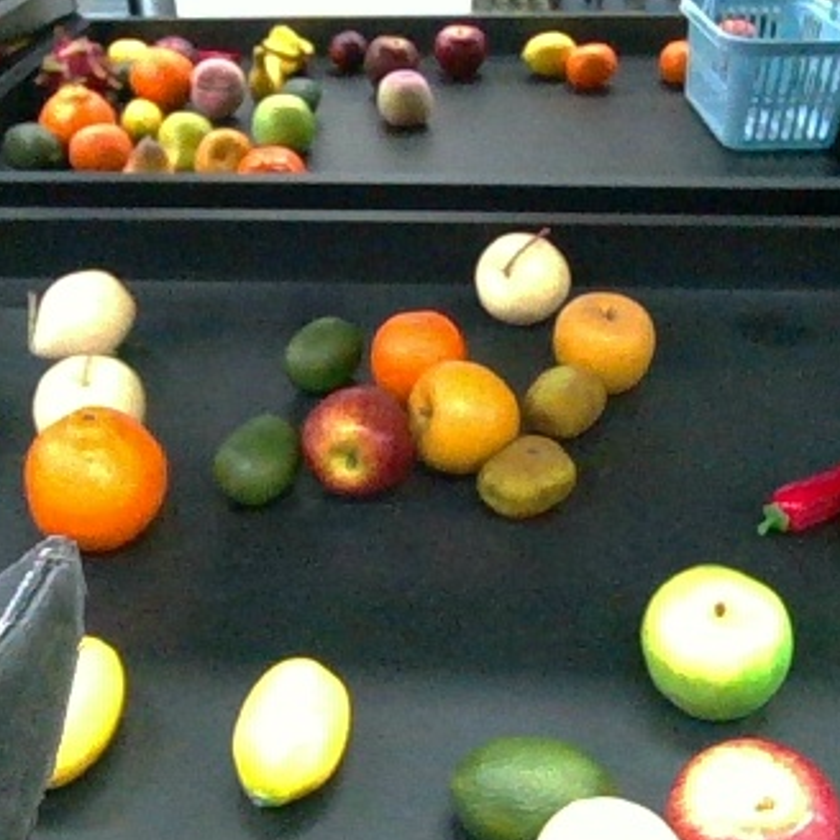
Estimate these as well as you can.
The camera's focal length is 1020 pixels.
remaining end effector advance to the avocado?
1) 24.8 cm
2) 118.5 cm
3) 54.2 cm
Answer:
1
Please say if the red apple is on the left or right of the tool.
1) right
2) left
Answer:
1
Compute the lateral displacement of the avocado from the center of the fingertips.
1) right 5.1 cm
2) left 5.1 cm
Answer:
1
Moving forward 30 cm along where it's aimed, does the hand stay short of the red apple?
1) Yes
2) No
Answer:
2
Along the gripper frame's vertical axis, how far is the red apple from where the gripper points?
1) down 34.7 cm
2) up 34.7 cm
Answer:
1
